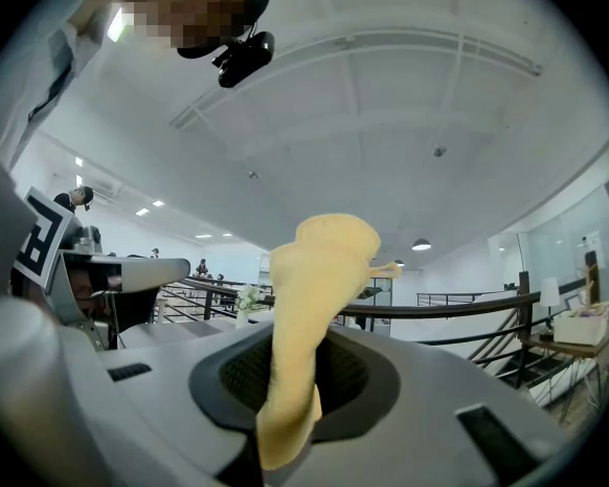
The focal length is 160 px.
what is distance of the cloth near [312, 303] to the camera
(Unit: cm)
8 cm
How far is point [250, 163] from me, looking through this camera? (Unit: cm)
316 cm
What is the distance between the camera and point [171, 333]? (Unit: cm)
63 cm
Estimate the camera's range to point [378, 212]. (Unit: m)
4.25 m
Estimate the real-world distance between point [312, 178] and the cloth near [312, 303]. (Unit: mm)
3719 mm
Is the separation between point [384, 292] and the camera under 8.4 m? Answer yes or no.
Yes
